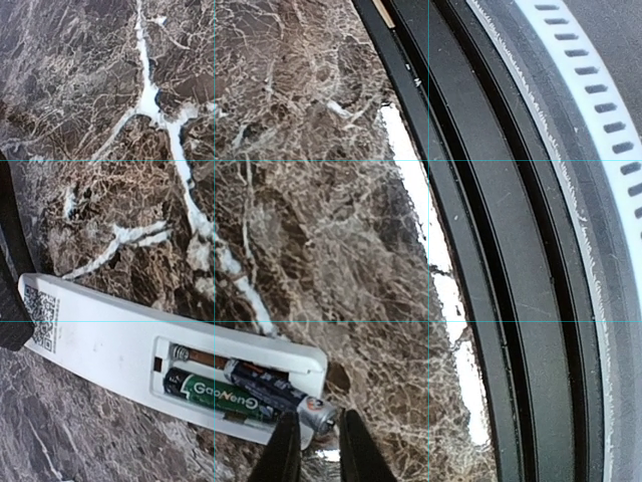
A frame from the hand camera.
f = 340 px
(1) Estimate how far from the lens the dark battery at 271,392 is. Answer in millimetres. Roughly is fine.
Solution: 102 mm, roughly.
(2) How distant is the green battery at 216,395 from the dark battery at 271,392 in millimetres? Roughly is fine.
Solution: approx 22 mm
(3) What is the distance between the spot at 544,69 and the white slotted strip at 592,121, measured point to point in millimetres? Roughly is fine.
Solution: The distance is about 34 mm.
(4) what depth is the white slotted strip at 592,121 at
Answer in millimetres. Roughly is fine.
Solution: About 120 mm.
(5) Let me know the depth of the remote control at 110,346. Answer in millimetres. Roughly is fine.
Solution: It's about 113 mm away.
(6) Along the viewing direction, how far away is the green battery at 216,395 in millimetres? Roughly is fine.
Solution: Its depth is about 108 mm.
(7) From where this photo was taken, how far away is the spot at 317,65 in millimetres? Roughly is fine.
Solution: Looks like 140 mm.
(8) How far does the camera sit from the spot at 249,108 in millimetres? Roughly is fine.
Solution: Roughly 141 mm from the viewpoint.
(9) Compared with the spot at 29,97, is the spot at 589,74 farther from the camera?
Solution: no
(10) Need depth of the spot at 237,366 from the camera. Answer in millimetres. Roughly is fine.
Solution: It's roughly 108 mm from the lens.
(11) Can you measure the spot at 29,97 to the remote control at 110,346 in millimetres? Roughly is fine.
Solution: Approximately 186 mm.
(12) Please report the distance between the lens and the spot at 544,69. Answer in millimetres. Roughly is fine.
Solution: Approximately 125 mm.
